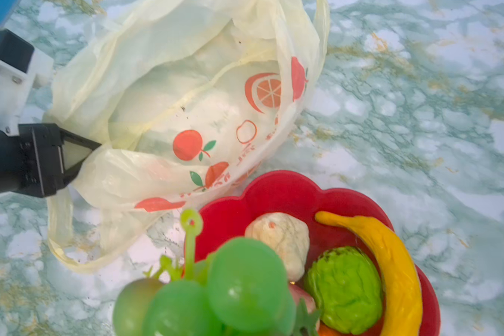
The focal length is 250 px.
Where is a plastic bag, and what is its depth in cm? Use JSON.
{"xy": [184, 91], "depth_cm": 38.1}
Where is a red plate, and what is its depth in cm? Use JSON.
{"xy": [283, 191], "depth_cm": 28.5}
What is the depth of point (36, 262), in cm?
32.8
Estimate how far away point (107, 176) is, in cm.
28.9
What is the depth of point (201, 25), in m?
0.32
